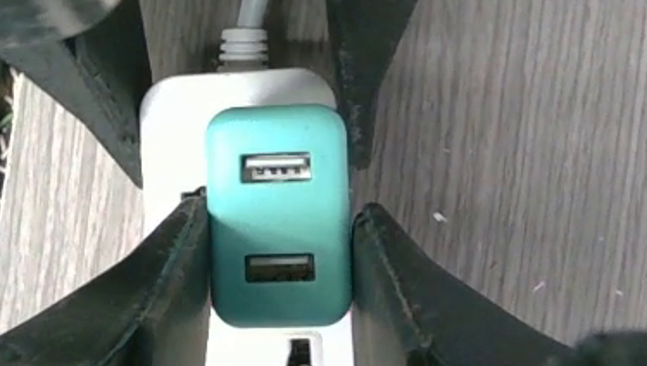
Estimate depth: the spot at pixel (130, 25). Give it in cm. Digits only. -> 17.5
camera to the spot at pixel (565, 66) longer than camera to the spot at pixel (285, 85)? (Y/N) -> Y.
I need the actual distance from the spot at pixel (292, 214) to the spot at pixel (285, 85), not the on-screen one. Give it in cm. Digits only. -> 5.2
Please report the distance between the lens and the spot at pixel (292, 214). Give it in cm. Digits only. -> 13.3
